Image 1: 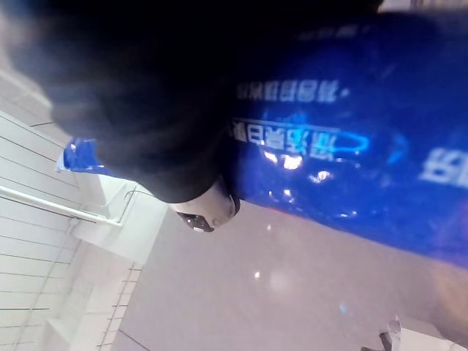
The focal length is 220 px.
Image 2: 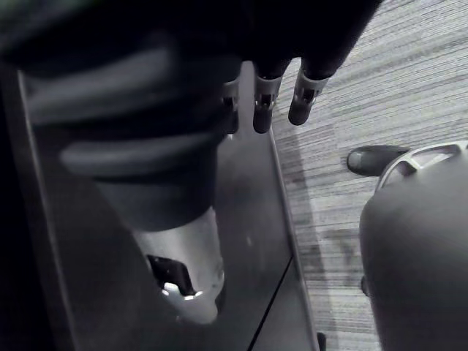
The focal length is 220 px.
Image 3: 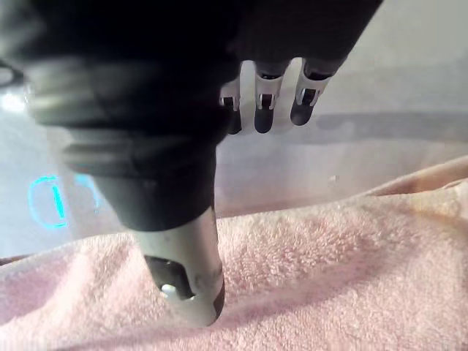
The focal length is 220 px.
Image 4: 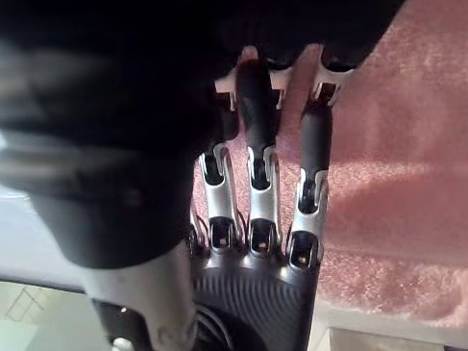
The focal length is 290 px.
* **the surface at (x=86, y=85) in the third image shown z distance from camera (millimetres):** 42
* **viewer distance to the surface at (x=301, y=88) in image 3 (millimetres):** 135
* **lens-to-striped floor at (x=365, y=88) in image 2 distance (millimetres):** 509
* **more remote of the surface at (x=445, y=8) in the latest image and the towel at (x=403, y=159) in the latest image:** towel at (x=403, y=159) in the latest image
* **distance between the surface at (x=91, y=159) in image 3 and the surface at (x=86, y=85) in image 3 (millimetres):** 16
